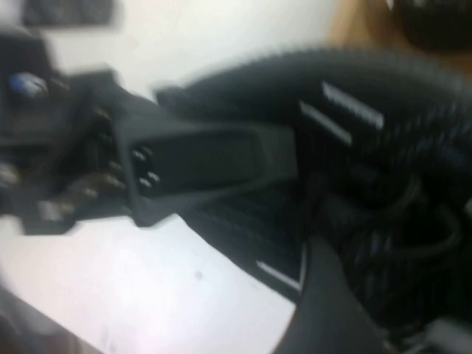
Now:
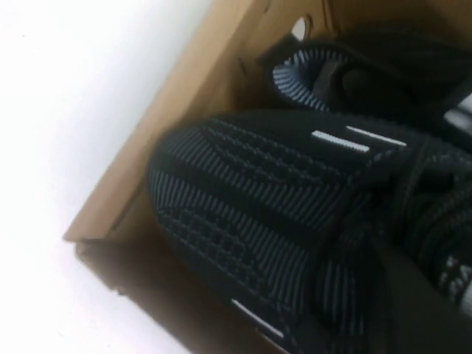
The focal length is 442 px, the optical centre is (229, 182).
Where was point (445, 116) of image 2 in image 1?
out of view
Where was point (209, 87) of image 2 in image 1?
[360, 27]
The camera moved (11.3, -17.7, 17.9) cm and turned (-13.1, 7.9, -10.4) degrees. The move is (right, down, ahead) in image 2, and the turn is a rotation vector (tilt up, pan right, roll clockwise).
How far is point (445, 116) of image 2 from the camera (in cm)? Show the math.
Same point in image 1: out of view, so can't triangulate
Depth by eye: about 17.5 cm
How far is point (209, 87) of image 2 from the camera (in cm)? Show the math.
Same point in image 1: (360, 27)
Lens distortion: small
With the camera's turn undone = (360, 27) rotated by (13.1, -7.9, 10.4) degrees = (343, -66)
Disparity in y = -66 - 87 = -153 px
Pixels from centre = -66 - 182 = -248 px
Depth = (focal length * move down - pixels from centre * move ahead) / disparity = (442 * (-17.7) - (-248) * 17.9) / (-153) = (-7823.4 - (-4439.2)) / (-153) = -3384.2 / (-153) = 22.1 cm
